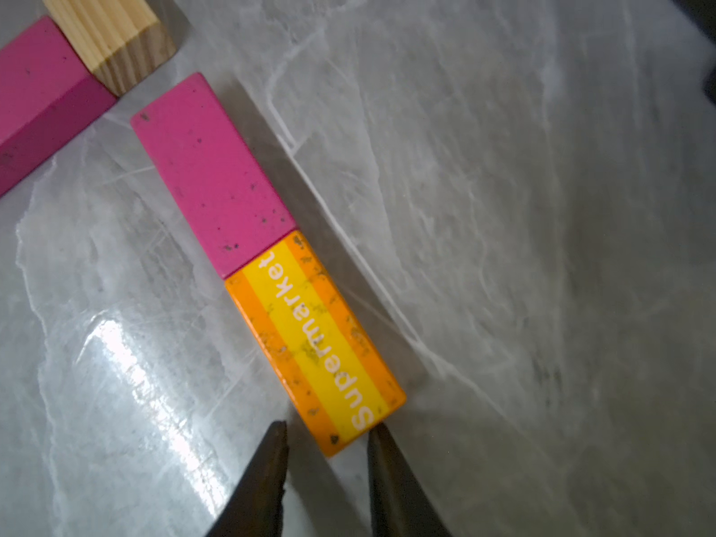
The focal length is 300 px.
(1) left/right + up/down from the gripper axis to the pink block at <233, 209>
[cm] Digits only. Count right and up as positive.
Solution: -3.0, 6.1
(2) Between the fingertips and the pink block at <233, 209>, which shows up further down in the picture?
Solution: the fingertips
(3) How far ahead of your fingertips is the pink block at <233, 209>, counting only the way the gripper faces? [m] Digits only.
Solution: 0.027
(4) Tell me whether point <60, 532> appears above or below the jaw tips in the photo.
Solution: below
